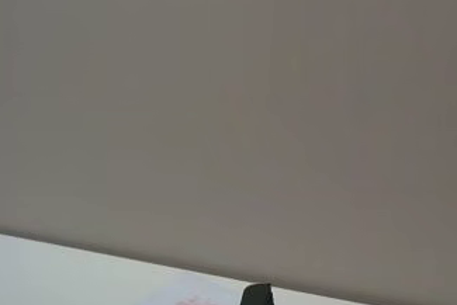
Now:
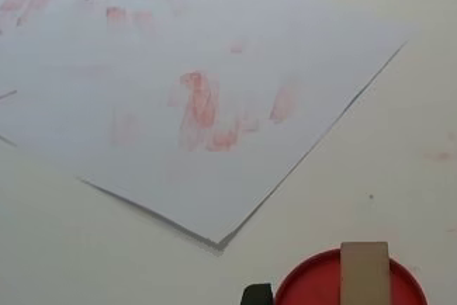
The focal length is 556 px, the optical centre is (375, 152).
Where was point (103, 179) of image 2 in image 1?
out of view
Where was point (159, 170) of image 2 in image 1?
out of view
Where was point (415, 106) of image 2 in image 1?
out of view
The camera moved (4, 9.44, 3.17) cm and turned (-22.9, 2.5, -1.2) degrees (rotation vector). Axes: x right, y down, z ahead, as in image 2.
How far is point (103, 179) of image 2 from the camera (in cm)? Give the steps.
In image 1: out of view, so can't triangulate
Depth ≈ 27.8 cm
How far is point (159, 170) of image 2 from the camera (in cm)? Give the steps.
In image 1: out of view, so can't triangulate
Depth ≈ 28.5 cm
